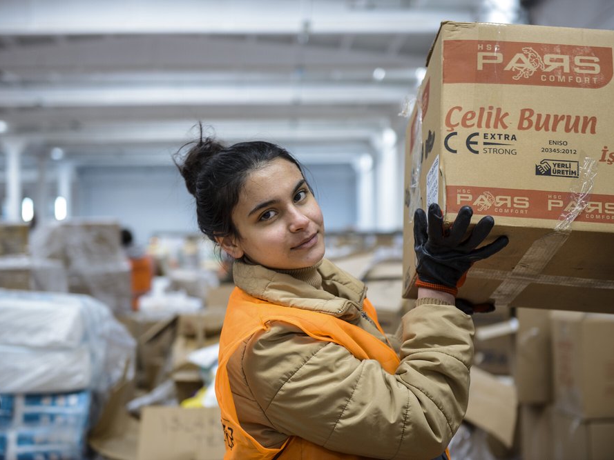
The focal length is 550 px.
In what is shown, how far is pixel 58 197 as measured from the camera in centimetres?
1744

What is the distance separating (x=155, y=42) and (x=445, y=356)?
735cm

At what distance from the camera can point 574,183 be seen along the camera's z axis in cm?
102

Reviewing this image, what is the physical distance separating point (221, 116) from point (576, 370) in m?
9.50

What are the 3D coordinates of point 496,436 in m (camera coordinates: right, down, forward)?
(0.90, 0.98, 2.60)

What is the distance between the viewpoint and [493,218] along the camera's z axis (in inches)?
39.3

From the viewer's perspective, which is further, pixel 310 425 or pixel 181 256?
pixel 181 256

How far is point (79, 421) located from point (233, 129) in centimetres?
1111

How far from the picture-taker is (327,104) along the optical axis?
35.4 ft

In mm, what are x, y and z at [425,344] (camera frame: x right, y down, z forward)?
(227, 219, 1041)

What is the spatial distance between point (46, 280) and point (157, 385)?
39.9 inches

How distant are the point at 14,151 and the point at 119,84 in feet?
18.1

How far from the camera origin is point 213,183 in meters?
1.21

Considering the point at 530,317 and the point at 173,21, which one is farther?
the point at 173,21

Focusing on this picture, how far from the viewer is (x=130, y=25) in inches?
246

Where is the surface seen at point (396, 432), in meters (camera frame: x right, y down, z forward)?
(0.16, 0.36, 0.96)

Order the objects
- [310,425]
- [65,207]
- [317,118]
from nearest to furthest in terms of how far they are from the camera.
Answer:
[310,425] → [317,118] → [65,207]

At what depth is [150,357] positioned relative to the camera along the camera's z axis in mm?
3863

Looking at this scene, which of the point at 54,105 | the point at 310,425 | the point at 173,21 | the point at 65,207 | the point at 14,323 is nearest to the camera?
the point at 310,425

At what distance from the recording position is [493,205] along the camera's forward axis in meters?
1.01

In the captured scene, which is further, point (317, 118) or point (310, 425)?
point (317, 118)

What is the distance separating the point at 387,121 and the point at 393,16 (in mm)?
5679

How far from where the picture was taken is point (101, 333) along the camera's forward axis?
273 centimetres
